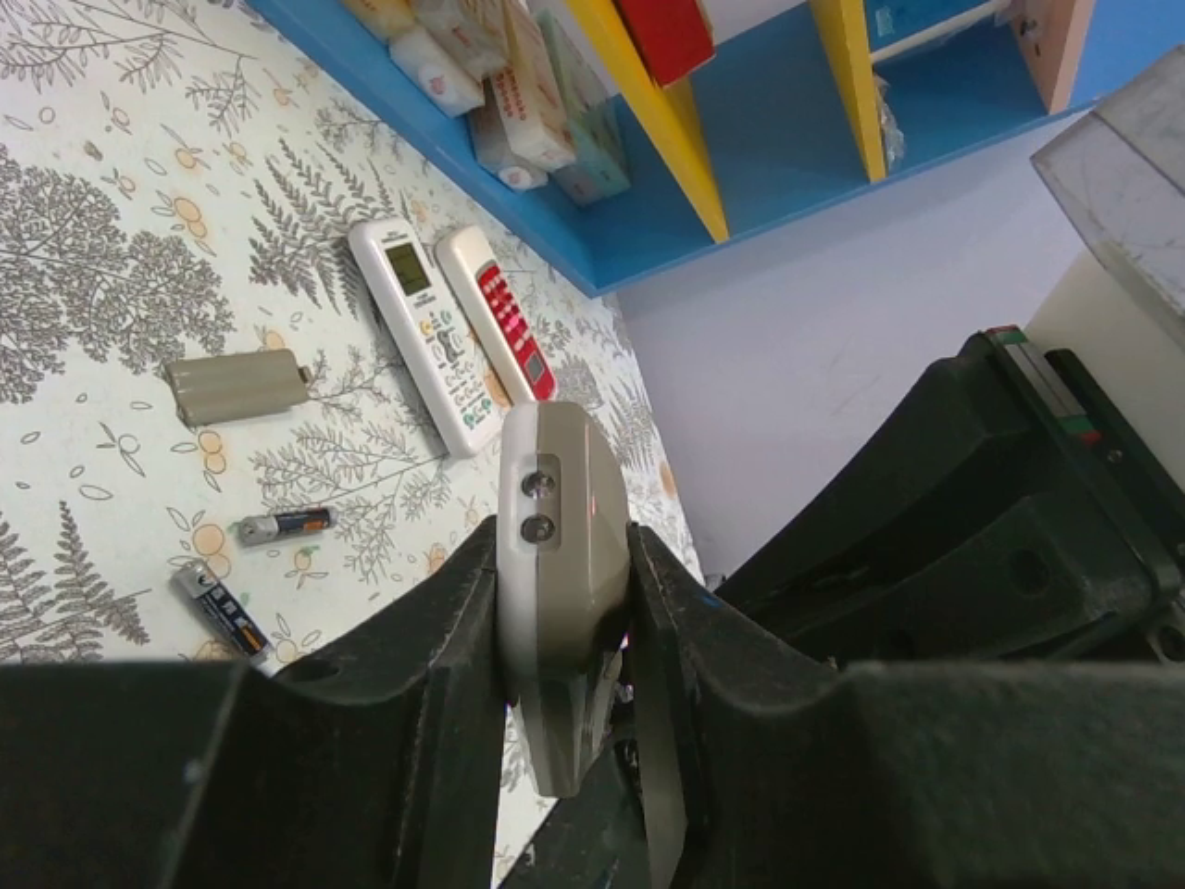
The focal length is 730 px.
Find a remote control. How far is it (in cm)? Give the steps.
Position in the image: (447, 362)
Edges: (378, 221), (486, 442)
Apparent span = sqrt((486 - 378)^2 + (442 - 221)^2) = 246 px
Physical span: about 12.7 cm
Depth = focal length * physical span / apparent span = 730 * 12.7 / 246 = 37.7 cm
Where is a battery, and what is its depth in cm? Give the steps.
Position in the image: (195, 578)
Edges: (183, 567), (264, 651)
Apparent span = sqrt((264 - 183)^2 + (651 - 567)^2) = 117 px
Physical span: about 4.0 cm
Depth = focal length * physical span / apparent span = 730 * 4.0 / 117 = 25.0 cm
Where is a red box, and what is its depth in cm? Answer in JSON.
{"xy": [669, 28], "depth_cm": 45.7}
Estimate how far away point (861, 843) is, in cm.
3.5
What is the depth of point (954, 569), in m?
0.139
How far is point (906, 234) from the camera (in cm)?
72.0
